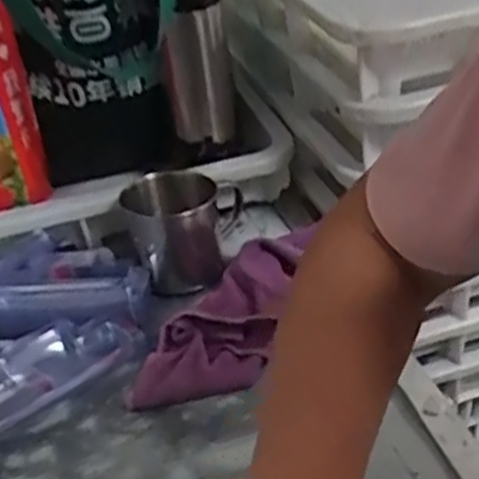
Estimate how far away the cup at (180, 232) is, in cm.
65.4
